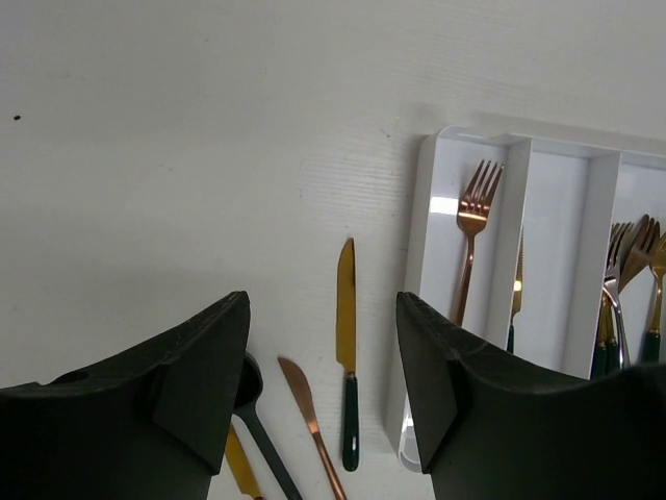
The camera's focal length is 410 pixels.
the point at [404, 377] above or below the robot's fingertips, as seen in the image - Below.
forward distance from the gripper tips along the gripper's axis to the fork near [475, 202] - 16.9 centimeters.
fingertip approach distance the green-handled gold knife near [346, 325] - 8.8 centimeters.
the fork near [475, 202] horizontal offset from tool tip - 12.4 centimeters to the right.
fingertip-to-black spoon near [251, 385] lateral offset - 6.0 centimeters to the left.
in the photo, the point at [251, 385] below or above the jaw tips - Below.
